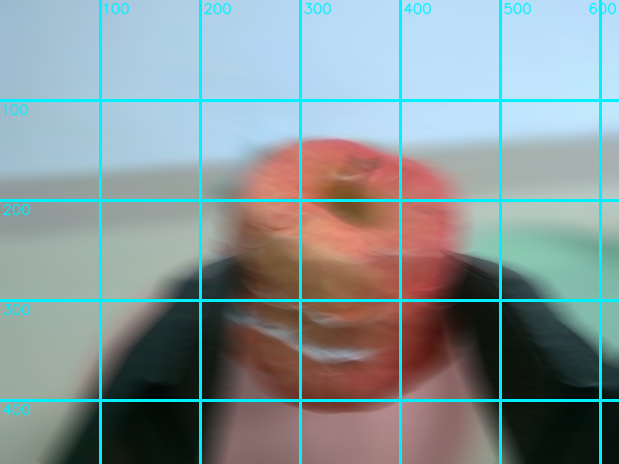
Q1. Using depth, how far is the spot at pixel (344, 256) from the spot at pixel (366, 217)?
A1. Roughly 1.0 inches.

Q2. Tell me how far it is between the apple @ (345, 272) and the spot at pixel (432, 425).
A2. Roughly 5.4 inches.

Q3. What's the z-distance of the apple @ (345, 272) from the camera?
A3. Roughly 3.2 inches.

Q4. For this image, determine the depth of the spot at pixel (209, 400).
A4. Roughly 2.9 inches.

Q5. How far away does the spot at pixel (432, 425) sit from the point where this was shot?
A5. Roughly 7.0 inches.

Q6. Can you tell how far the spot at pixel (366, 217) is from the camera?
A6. Roughly 4.0 inches.

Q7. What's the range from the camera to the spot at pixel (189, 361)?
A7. Roughly 2.6 inches.

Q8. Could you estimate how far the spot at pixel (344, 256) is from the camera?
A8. Roughly 3.2 inches.

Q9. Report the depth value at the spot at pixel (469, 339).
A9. Roughly 3.4 inches.

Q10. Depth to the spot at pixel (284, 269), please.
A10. Roughly 3.3 inches.

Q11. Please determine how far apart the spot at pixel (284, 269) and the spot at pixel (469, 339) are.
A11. Roughly 1.8 inches.

